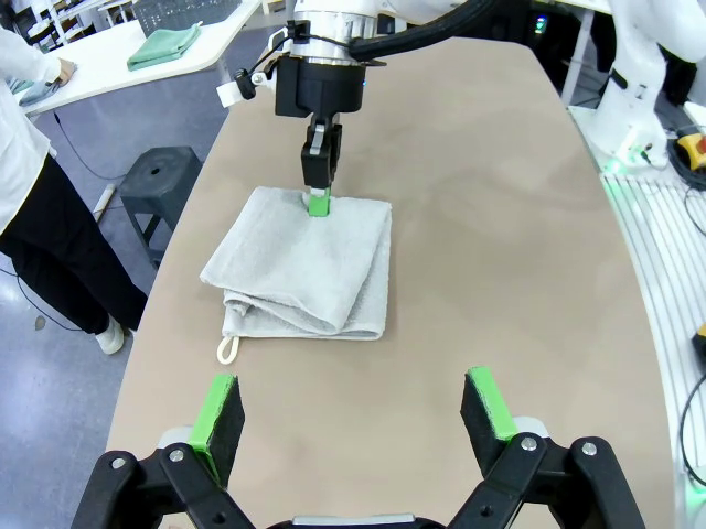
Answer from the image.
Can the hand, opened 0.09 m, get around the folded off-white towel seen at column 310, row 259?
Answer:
Nope.
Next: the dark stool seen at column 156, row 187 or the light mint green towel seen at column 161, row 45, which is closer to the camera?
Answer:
I'd say the light mint green towel.
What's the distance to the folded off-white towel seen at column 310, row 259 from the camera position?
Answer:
Around 42.8 cm.
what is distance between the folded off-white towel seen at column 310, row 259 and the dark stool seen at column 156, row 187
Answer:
They're about 107.9 cm apart.
